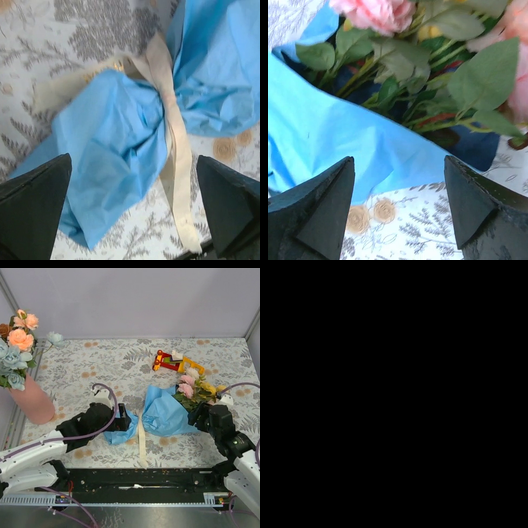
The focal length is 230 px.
| the blue paper seen at (x=112, y=136) side relative to gripper (left/right) | left |
| approach-axis distance from fingertips to the blue paper seen at (x=112, y=136) | 5.0 cm |
